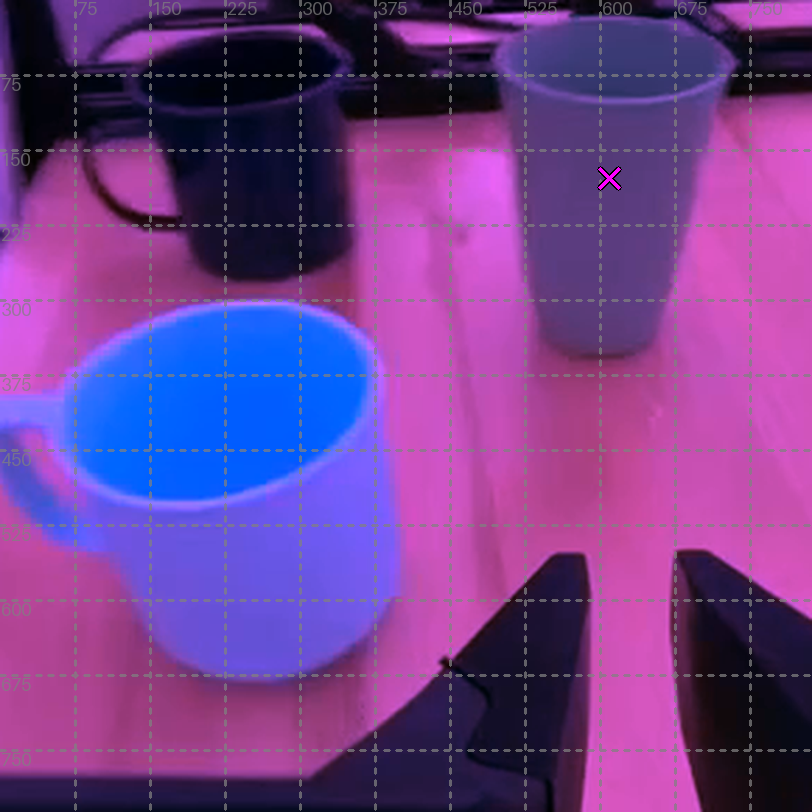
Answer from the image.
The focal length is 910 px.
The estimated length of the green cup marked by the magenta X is 13 cm.
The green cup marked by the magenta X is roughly 7 cm across.
